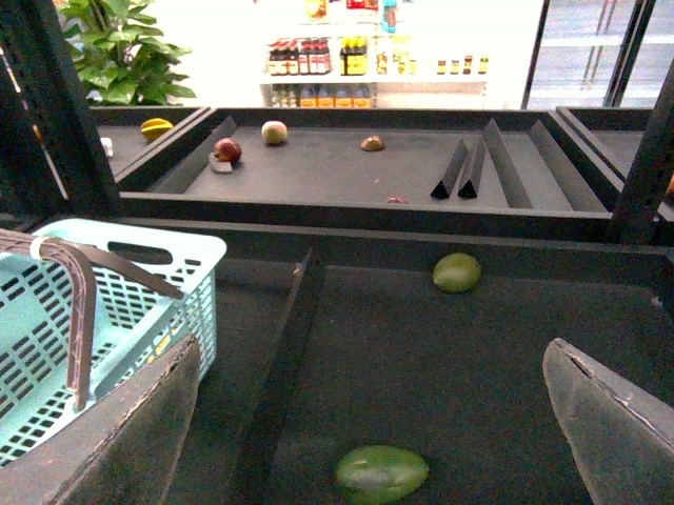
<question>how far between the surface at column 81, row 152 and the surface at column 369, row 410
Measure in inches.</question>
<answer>approx. 29.3in</answer>
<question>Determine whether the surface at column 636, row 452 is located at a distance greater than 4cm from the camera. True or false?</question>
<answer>true</answer>
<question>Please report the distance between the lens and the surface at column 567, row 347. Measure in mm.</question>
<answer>approx. 93mm</answer>
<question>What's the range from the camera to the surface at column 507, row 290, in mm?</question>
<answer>approx. 750mm</answer>
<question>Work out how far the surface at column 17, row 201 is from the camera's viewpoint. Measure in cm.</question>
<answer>approx. 84.4cm</answer>
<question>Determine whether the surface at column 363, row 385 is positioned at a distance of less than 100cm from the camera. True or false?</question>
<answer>true</answer>
